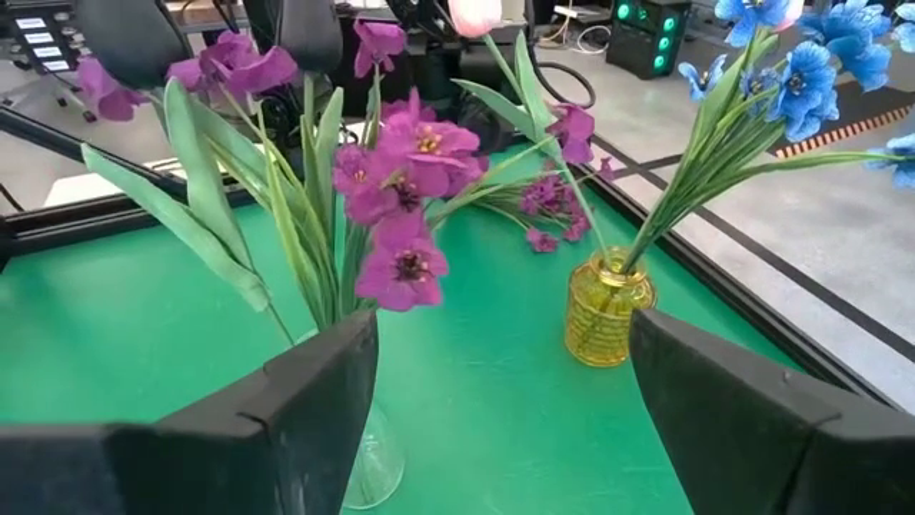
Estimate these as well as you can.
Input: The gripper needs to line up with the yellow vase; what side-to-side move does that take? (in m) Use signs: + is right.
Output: 0.110
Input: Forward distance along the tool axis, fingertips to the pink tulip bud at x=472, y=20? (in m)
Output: 0.219
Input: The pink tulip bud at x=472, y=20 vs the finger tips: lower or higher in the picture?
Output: higher
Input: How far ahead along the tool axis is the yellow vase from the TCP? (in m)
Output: 0.238
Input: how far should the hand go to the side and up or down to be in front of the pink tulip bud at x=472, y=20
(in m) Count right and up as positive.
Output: -0.001, 0.090
